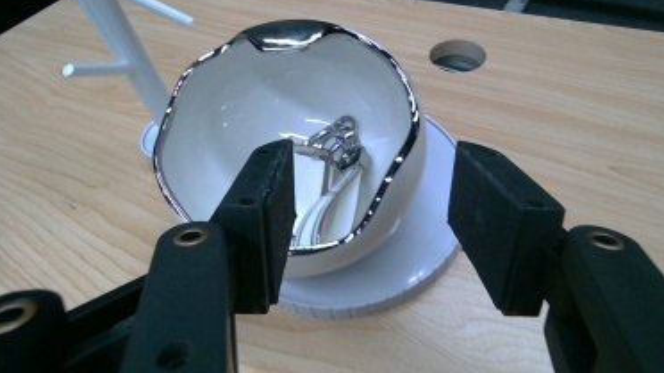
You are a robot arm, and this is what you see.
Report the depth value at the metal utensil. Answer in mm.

approx. 242mm

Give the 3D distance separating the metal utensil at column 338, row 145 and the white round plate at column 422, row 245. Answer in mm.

approx. 78mm

